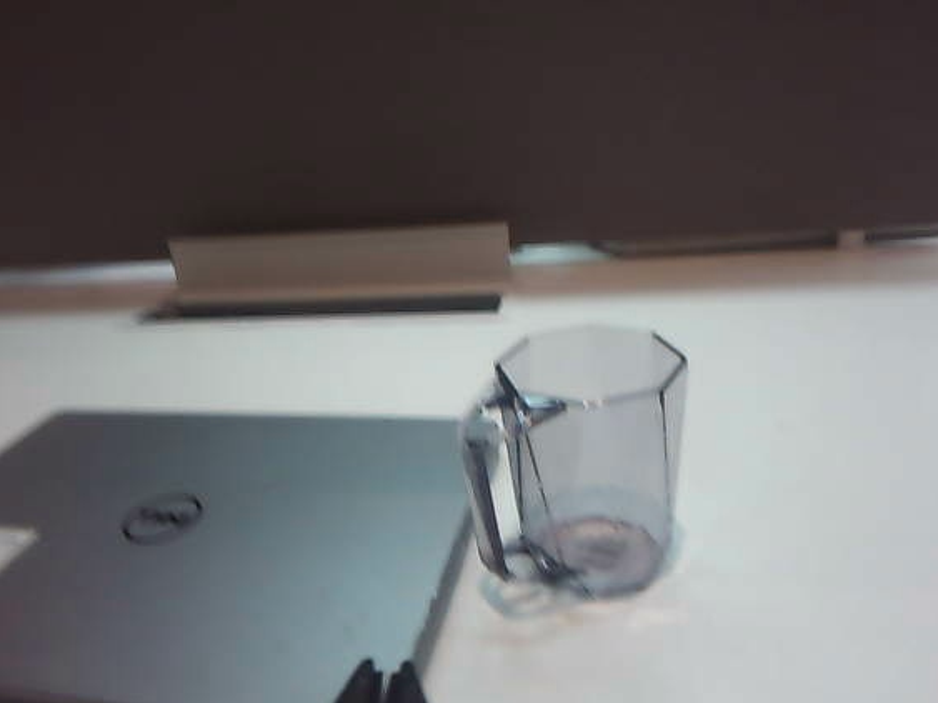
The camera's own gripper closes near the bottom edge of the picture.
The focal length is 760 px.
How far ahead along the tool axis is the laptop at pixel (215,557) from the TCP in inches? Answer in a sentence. The laptop at pixel (215,557) lies ahead of the gripper tips, along the gripper axis, by 8.2 in.
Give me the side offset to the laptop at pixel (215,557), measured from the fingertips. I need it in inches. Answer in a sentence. The lateral move that lines the hand up with the laptop at pixel (215,557) is 4.5 in to the left.
